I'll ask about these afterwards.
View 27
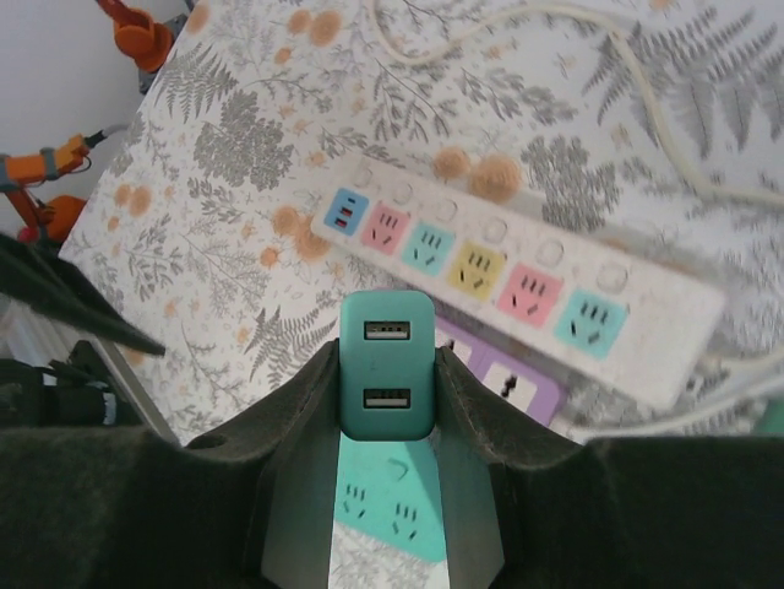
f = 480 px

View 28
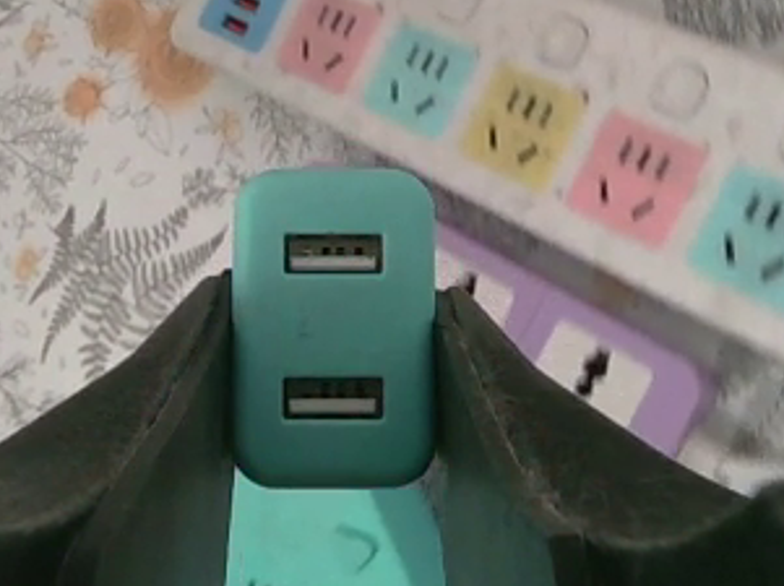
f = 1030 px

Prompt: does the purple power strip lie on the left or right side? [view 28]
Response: right

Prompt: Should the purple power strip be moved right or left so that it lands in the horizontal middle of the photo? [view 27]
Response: left

